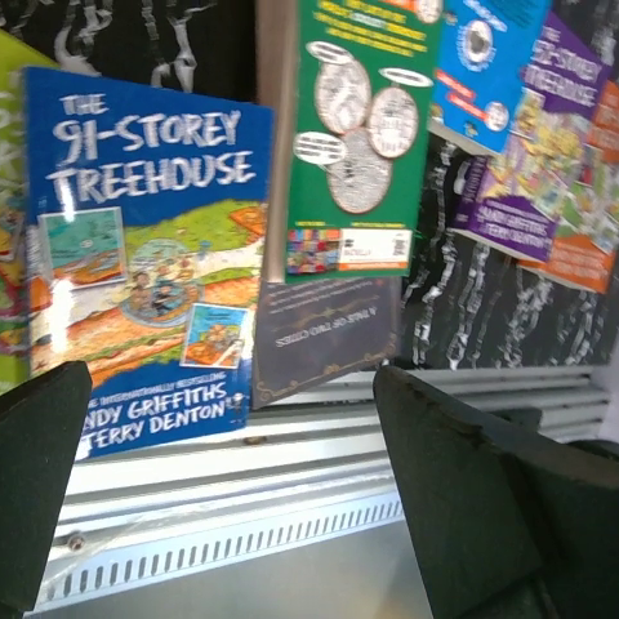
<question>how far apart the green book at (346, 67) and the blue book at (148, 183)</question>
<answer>around 14.7 centimetres</answer>
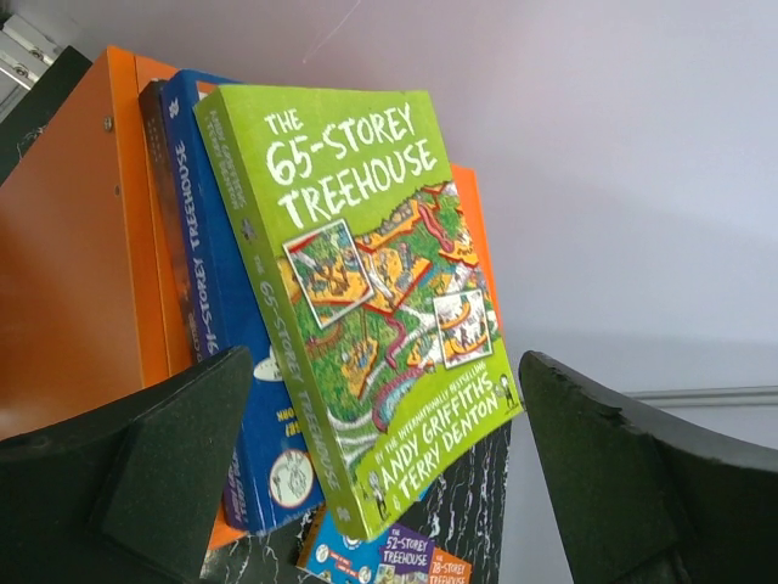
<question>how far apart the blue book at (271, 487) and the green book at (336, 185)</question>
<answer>around 13.4 centimetres</answer>
